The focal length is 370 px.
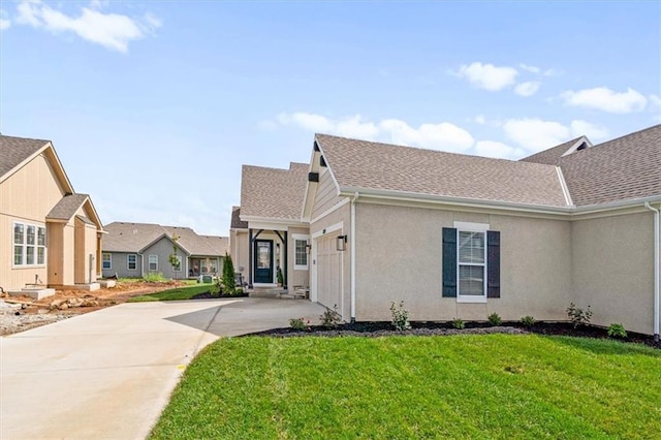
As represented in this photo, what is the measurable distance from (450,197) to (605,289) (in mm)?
4481

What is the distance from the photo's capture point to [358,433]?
3.93 meters

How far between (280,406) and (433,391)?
203cm

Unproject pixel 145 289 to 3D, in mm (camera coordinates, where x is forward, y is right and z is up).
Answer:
(21438, -10769, -4050)

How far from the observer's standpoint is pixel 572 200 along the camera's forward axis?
10641 mm

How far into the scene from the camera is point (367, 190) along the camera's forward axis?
28.5 ft

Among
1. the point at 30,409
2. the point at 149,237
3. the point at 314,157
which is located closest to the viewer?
the point at 30,409

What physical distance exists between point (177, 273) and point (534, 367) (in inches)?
1383

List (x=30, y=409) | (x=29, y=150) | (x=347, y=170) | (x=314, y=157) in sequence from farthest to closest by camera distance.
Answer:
1. (x=29, y=150)
2. (x=314, y=157)
3. (x=347, y=170)
4. (x=30, y=409)

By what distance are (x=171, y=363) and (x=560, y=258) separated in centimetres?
991

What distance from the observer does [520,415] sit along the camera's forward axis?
4406 millimetres

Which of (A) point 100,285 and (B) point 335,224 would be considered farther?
(A) point 100,285

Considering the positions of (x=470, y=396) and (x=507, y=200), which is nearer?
(x=470, y=396)

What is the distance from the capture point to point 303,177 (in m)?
20.2

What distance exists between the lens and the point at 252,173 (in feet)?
64.2

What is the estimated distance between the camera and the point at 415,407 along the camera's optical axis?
176 inches

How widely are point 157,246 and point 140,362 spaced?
32.3 meters

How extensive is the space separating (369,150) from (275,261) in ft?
31.5

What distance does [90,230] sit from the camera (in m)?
19.8

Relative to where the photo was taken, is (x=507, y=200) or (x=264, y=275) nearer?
(x=507, y=200)

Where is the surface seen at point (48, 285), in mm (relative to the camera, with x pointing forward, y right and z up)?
(16859, -12905, -2996)

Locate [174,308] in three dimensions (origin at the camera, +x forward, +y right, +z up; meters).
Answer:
(12.02, -5.10, -2.88)

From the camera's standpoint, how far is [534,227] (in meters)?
10.1
